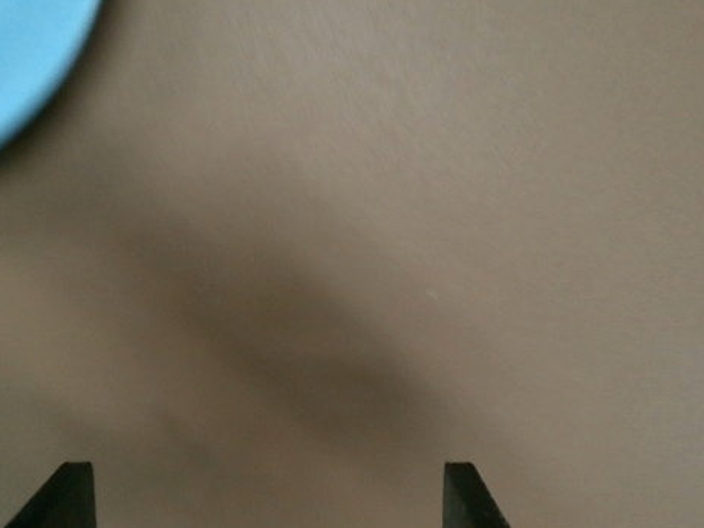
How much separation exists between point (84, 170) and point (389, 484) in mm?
171

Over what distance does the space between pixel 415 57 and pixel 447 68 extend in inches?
0.49

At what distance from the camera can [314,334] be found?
0.753ft

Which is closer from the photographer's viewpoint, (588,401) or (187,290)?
(187,290)

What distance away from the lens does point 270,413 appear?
0.768 ft

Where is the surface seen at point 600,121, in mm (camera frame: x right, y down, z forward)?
(91, -53, 224)

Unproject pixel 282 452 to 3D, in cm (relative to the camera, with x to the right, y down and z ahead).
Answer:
(-2.8, 7.5, 23.8)

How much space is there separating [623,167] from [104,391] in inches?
8.50

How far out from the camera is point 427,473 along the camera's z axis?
245mm

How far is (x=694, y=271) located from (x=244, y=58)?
0.19 metres

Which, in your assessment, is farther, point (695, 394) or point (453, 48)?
point (695, 394)

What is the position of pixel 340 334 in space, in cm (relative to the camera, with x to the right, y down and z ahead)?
(-0.5, 2.7, 23.1)

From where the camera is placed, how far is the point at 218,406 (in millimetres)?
232

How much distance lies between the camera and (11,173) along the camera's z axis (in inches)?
8.15

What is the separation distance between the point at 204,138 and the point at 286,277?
60mm

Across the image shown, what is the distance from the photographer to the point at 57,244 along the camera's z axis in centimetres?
21.4

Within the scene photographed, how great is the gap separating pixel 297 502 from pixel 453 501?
0.12 meters

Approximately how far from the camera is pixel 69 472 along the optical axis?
13.8 cm

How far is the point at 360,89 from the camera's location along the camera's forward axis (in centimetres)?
21.4

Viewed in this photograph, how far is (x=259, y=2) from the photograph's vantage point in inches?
8.08

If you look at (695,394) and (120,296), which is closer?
(120,296)
